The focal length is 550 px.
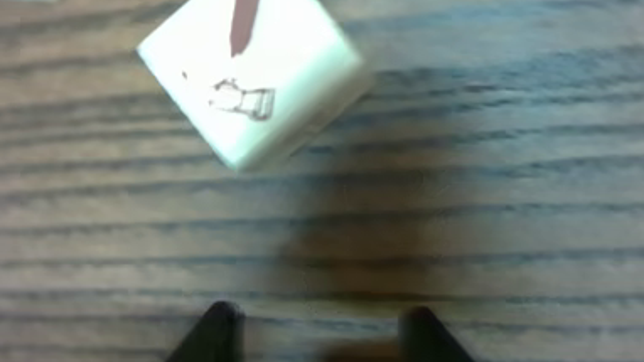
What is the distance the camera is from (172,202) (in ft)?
0.429

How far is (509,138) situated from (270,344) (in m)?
0.071

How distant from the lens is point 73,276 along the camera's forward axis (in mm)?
136

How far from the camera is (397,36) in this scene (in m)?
0.120

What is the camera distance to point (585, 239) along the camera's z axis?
116mm

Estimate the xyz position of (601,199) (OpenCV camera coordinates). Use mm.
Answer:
(60, 4, 115)

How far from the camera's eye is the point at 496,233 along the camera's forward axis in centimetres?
11.9

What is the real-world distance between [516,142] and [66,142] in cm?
10.6

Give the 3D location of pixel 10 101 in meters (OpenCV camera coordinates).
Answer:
(-0.077, -0.020, 0.136)

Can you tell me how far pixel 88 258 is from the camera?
135 mm

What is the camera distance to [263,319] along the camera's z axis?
0.422 ft

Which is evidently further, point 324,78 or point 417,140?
point 417,140

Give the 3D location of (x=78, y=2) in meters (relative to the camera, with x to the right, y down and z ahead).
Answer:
(-0.059, -0.044, 0.132)

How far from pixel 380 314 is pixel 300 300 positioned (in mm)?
18

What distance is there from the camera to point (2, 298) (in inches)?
5.46

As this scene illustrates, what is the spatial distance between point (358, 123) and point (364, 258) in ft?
0.099

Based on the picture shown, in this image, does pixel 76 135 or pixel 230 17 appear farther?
pixel 76 135

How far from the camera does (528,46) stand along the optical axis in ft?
0.381

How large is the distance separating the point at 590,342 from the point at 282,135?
0.262 feet

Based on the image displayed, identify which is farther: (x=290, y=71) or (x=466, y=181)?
(x=466, y=181)

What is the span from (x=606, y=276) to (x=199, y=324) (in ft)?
0.292
